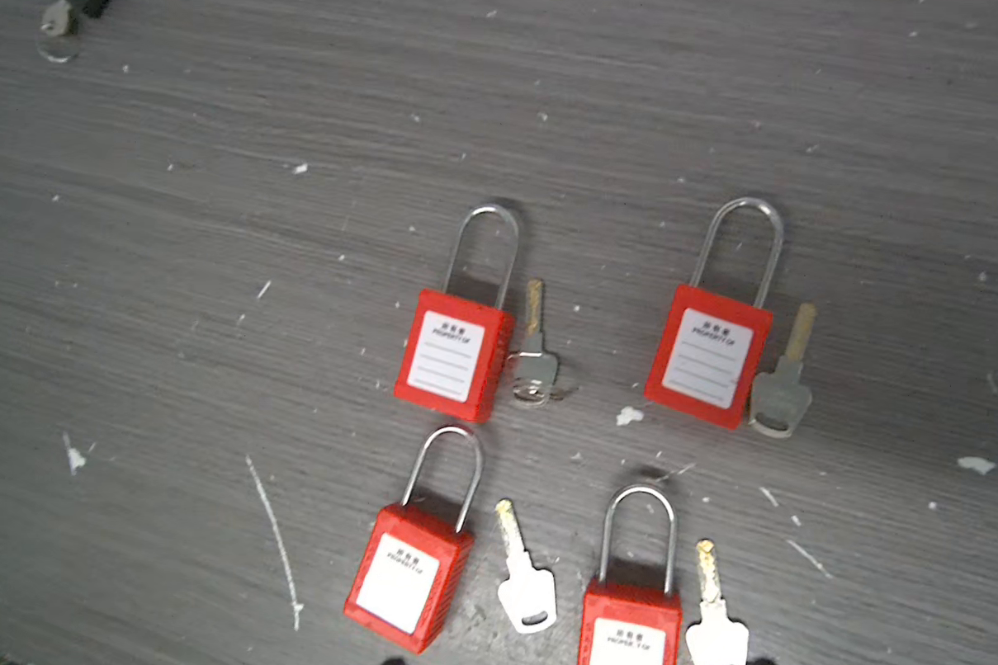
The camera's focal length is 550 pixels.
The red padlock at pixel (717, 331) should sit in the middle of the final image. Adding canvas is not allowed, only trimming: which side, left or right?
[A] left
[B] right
A

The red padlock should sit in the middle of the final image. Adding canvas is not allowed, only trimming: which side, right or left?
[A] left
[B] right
A

